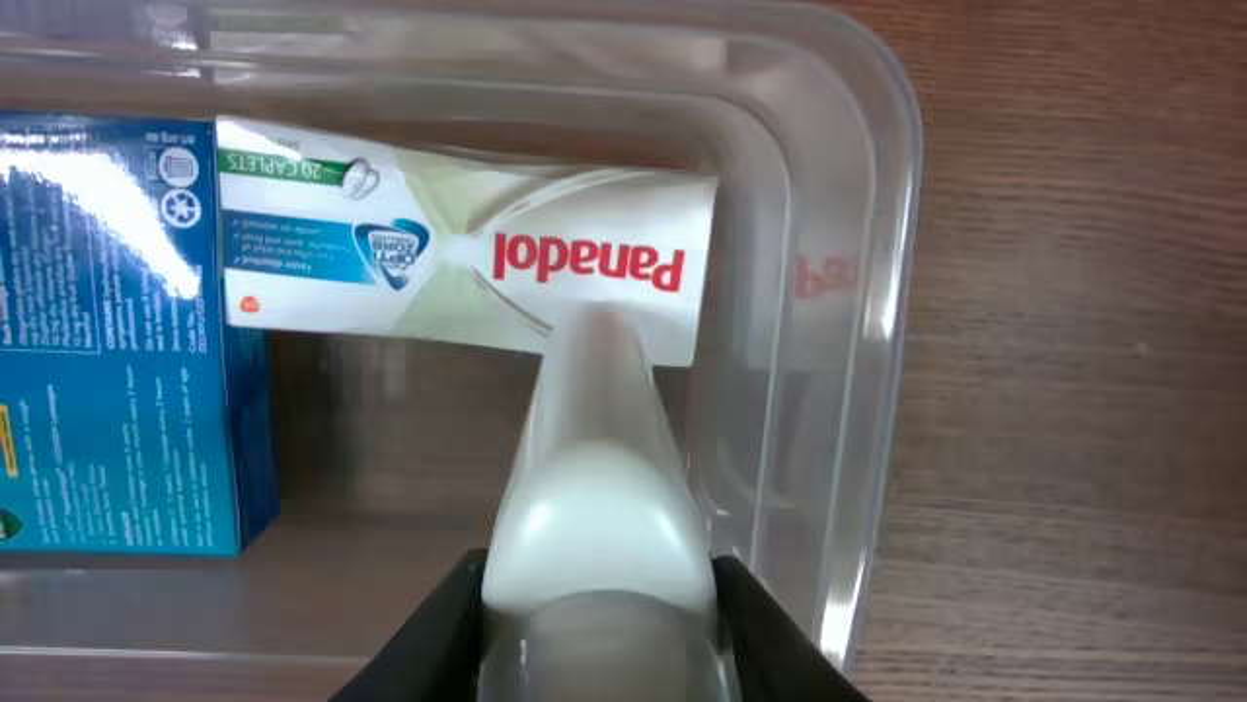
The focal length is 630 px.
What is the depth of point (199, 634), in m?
0.211
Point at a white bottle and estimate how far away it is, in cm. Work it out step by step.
Location: (599, 576)
Edge pixels: (503, 504), (694, 504)
Apparent span = 694 - 503 = 191 px
Actual span ≈ 2.5 cm
Depth = focal length · actual span / apparent span = 630 · 2.5 / 191 = 8.2 cm
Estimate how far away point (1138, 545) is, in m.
0.211
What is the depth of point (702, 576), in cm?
8.0
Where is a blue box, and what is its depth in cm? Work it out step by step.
Location: (137, 445)
Edge pixels: (138, 119), (138, 552)
Apparent span = 552 - 119 = 433 px
Actual span ≈ 10.9 cm
Depth = focal length · actual span / apparent span = 630 · 10.9 / 433 = 15.9 cm
